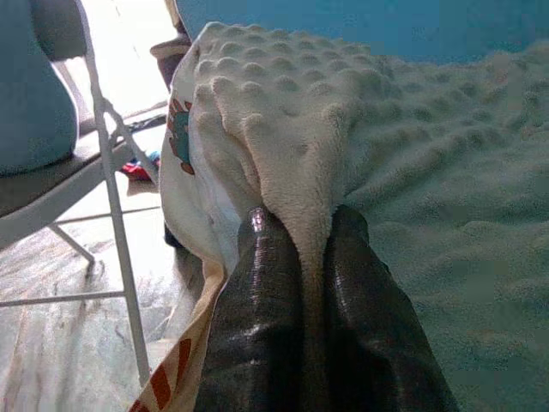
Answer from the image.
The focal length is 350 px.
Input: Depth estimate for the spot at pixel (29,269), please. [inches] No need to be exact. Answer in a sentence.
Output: Seen from the camera, the spot at pixel (29,269) lies at a depth of 45 inches.
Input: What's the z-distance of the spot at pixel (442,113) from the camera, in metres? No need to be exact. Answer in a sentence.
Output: In this image, the depth of the spot at pixel (442,113) is roughly 0.15 metres.
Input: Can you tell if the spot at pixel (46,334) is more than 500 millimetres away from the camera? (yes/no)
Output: yes
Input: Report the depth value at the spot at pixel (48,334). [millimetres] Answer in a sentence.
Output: The spot at pixel (48,334) has a depth from the camera of 863 millimetres.
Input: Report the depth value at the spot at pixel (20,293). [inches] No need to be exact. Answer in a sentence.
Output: Seen from the camera, the spot at pixel (20,293) lies at a depth of 41 inches.
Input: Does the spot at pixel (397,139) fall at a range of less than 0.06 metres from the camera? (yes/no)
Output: no
